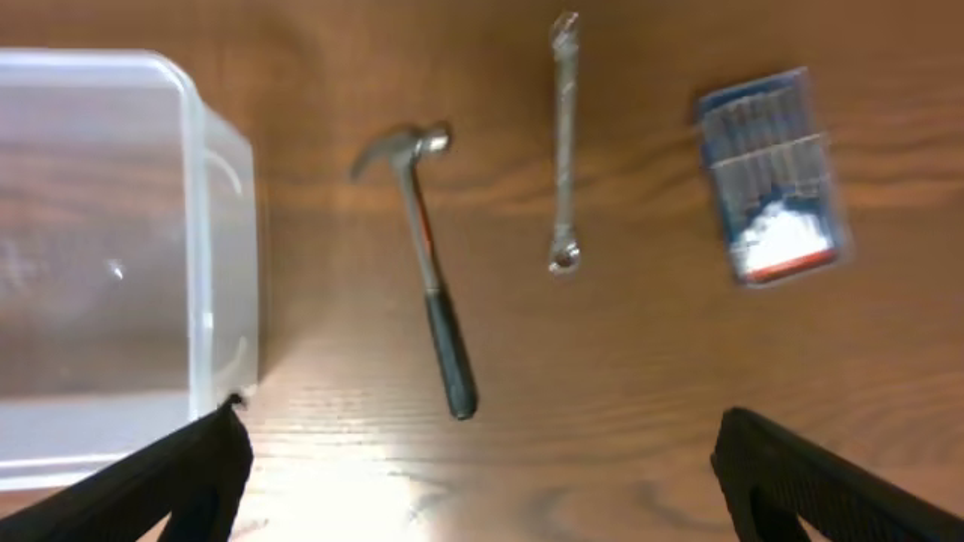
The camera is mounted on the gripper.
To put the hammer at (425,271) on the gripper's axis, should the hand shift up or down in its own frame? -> down
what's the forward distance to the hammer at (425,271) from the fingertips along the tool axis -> about 21.4 cm
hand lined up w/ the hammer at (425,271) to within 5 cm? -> no
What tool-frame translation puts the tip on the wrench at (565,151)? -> 5.6 cm to the right, 0.8 cm up and 25.4 cm forward
